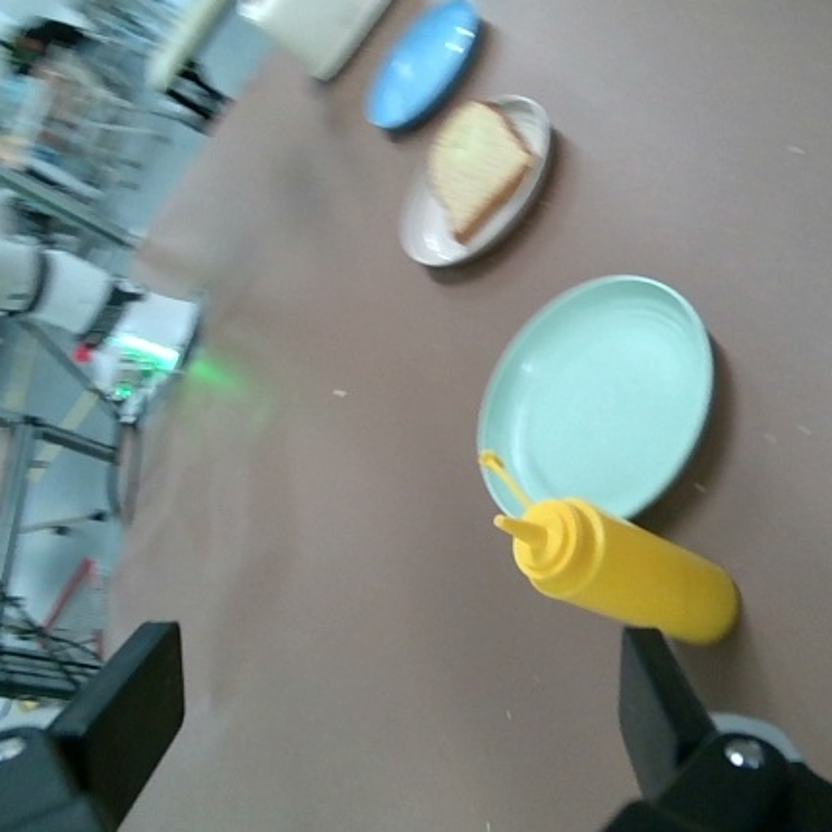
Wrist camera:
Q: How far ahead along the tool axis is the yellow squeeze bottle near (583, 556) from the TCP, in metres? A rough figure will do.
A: That'd be 0.17 metres.
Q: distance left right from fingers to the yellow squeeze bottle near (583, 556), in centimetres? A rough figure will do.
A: Approximately 7 centimetres right.
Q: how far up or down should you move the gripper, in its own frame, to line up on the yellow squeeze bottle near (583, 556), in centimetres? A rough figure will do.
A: It's 4 centimetres down.
